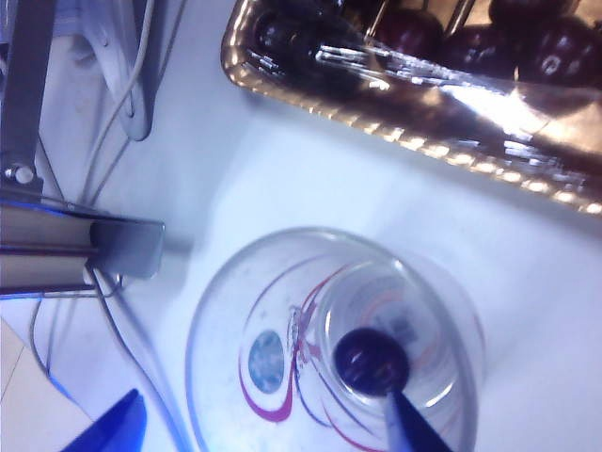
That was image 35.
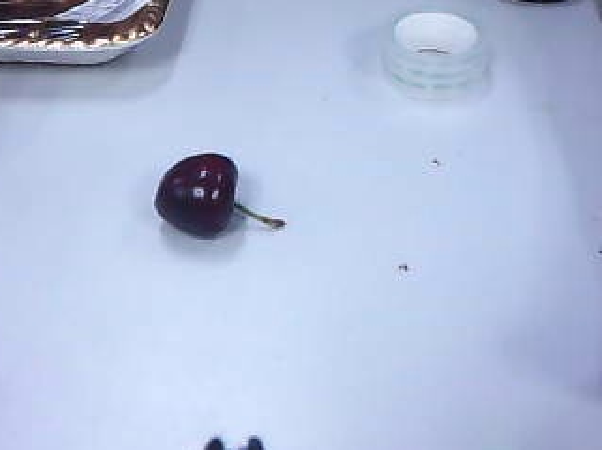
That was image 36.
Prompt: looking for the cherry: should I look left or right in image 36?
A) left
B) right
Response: A) left

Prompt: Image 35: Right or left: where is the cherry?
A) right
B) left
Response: A) right

